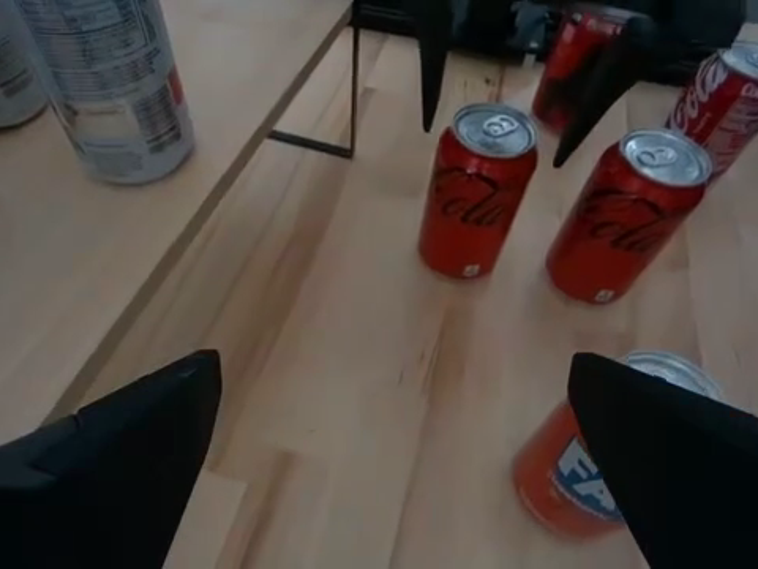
[request] Pulling the tall can at pixel column 566, row 498 toward the side edge of the photo it's farthest from: right or left?
[reply] Left.
[request] Which thirds line could the tall can at pixel column 566, row 498 reach without crossing the centre of the frame: left or right?
[reply] Right.
